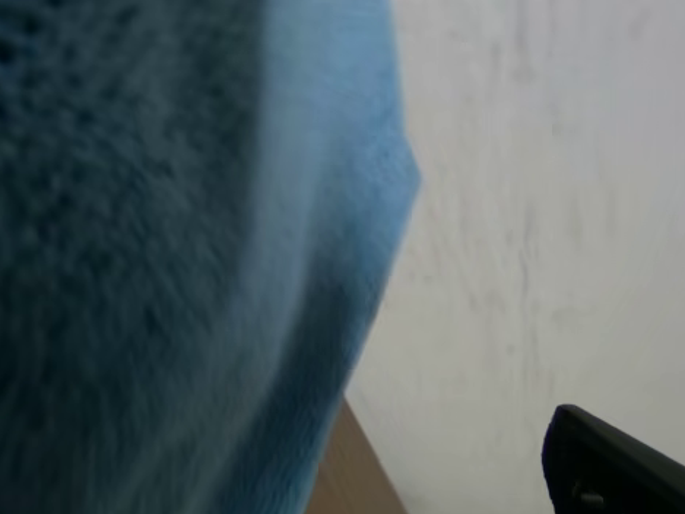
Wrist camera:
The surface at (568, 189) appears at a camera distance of 25.3 cm.
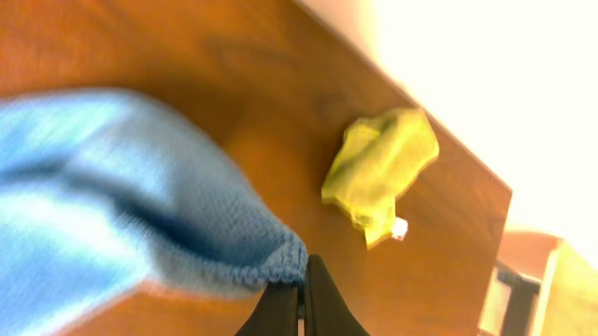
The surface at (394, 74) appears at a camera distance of 42.3 cm.
